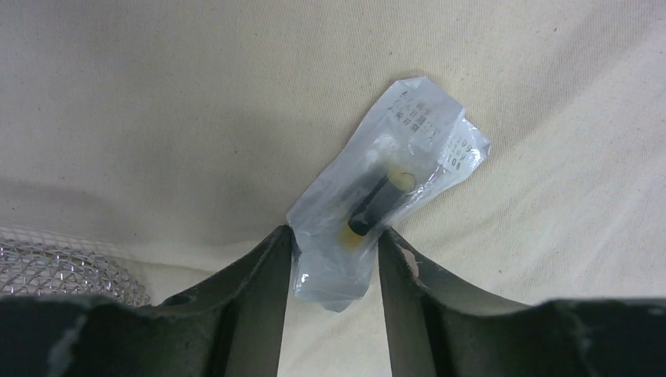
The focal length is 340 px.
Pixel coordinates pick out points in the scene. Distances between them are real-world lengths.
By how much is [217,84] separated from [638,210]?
0.641ft

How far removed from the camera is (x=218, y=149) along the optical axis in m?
0.128

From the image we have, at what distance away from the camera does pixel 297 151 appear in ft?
0.431

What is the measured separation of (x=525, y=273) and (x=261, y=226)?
13.5cm

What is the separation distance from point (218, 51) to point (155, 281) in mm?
108

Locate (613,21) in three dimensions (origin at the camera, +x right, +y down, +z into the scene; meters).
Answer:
(0.095, -0.058, 0.116)

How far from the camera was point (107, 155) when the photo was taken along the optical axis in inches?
4.93

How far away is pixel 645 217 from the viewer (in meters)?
0.163

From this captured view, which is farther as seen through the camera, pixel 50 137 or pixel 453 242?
pixel 453 242

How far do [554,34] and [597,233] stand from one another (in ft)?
0.339

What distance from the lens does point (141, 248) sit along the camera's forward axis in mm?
146

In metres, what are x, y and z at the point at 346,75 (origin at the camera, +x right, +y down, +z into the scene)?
(0.003, -0.040, 0.119)

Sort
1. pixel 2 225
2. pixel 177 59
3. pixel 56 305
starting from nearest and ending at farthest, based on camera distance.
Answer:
pixel 56 305 → pixel 177 59 → pixel 2 225

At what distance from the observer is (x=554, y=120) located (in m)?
0.134

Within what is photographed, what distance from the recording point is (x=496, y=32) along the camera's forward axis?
0.381ft

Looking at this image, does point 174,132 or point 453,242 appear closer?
point 174,132

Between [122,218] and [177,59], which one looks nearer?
[177,59]

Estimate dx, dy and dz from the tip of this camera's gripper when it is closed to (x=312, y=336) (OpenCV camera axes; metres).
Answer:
(-0.012, 0.061, 0.034)

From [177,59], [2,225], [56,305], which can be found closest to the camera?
[56,305]

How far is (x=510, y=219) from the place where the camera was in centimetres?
15.6

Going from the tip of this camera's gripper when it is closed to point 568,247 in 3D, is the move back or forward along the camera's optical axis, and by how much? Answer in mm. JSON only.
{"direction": "forward", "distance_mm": 19}

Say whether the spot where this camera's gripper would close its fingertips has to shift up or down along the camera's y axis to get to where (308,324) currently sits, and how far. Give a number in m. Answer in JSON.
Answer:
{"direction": "down", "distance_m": 0.053}

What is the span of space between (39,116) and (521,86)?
0.173 metres

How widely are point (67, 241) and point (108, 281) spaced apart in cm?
2.5

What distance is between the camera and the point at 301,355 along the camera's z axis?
0.190 m

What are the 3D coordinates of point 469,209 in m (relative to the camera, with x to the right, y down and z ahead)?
(0.058, 0.009, 0.151)

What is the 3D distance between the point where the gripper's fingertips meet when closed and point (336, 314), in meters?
0.054
